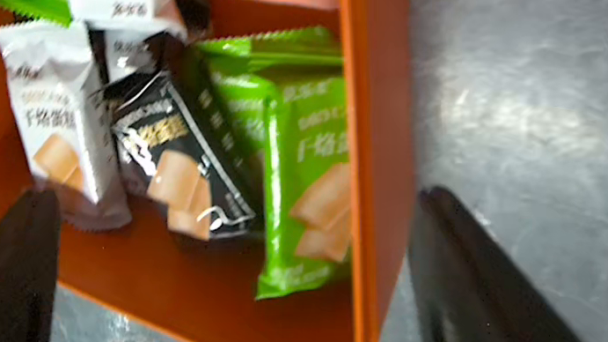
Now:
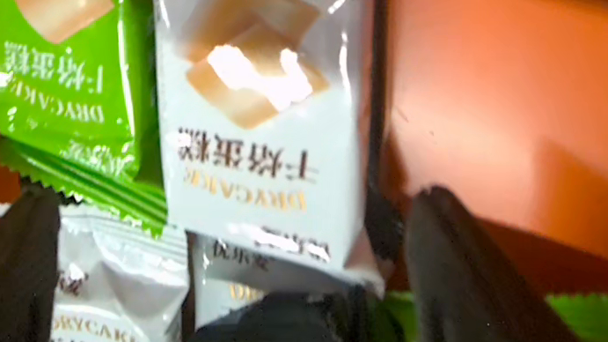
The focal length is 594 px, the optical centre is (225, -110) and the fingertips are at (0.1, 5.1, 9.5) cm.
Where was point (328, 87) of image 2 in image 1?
out of view
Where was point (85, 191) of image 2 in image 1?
[32, 9]
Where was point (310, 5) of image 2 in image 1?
out of view
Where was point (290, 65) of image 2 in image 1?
out of view
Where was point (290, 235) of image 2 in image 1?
[127, 5]
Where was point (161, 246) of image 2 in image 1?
[74, 37]
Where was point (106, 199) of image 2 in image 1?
[42, 11]
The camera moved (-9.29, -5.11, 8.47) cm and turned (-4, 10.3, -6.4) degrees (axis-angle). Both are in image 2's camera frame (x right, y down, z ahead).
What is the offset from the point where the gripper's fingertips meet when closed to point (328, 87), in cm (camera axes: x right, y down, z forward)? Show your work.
Match in image 1: out of view, so can't triangulate
Depth ≈ 11.4 cm
Right of the camera ≈ 2.0 cm
Down from the camera ≈ 3.5 cm
From the fingertips = (right, down, depth) - fingertips = (2.0, 3.5, 11.4) - (0.1, 5.1, 9.5) = (1.9, -1.6, 1.9) cm
Between the fingers? no
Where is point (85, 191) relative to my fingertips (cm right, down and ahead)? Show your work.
Match in image 1: (32, 9)
Lens distortion: small
With the camera's turn undone = (32, 9) rotated by (4, -10.3, 6.4) degrees = (-103, -56)
Parallax in y = -56 - 191 = -247 px
Pixels from centre = -56 - (-110) = 54 px
Depth = (focal length · move down - pixels from centre · move ahead) / parallax = (594 · (-5.11) - 54 · 8.47) / (-247) = (-3035.34 - 457.38) / (-247) = -3492.72 / (-247) = 14.1 cm
Right of the camera ≈ -3.4 cm
Down from the camera ≈ 6.7 cm
From the fingertips = (right, down, depth) - fingertips = (-3.4, 6.7, 14.1) - (0.1, 5.1, 9.5) = (-3.5, 1.6, 4.6) cm
Between the fingers? no
